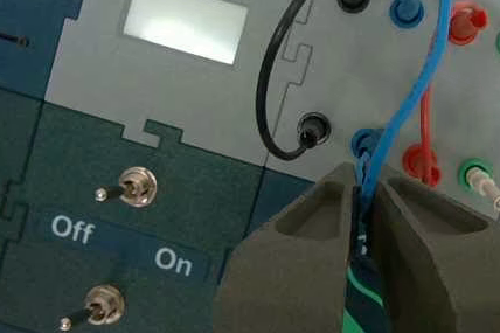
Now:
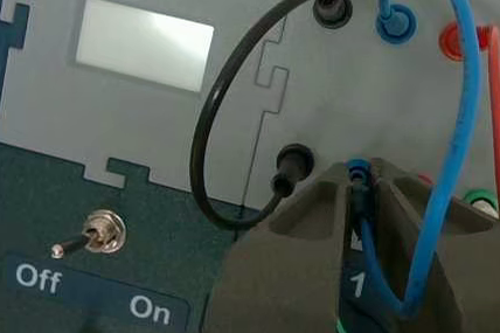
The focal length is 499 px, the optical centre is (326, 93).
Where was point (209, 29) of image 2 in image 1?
[243, 10]
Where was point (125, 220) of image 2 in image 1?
[157, 176]
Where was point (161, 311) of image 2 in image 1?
[184, 263]
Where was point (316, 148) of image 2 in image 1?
[332, 117]
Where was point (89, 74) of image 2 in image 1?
[134, 44]
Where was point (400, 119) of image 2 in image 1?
[406, 94]
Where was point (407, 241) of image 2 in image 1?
on the gripper
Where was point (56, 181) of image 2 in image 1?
[97, 139]
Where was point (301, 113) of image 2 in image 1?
[321, 86]
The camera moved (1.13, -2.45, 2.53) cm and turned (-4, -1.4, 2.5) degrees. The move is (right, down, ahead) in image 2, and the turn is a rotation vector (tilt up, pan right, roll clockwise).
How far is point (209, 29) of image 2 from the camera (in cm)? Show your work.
In image 1: (243, 10)
Lens distortion: small
Corrected for the turn = (243, 10) rotated by (4, 1.4, -2.5) degrees = (250, -22)
Shift in y = -22 - 29 = -51 px
Pixels from centre = -22 - 93 = -115 px
Depth = (focal length × move down - pixels from centre × move ahead) / shift = (499 × (-2.45) - (-115) × 2.53) / (-51) = (-1222.55 - (-290.95)) / (-51) = -931.6 / (-51) = 18.3 cm
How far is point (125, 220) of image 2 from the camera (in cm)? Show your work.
In image 1: (157, 176)
Lens distortion: small
Corrected for the turn = (157, 176) rotated by (4, 1.4, -2.5) degrees = (175, 147)
Shift in y = 147 - 220 = -73 px
Pixels from centre = 147 - 93 = 54 px
Depth = (focal length × move down - pixels from centre × move ahead) / shift = (499 × (-2.45) - 54 × 2.53) / (-73) = (-1222.55 - 136.62) / (-73) = -1359.17 / (-73) = 18.6 cm
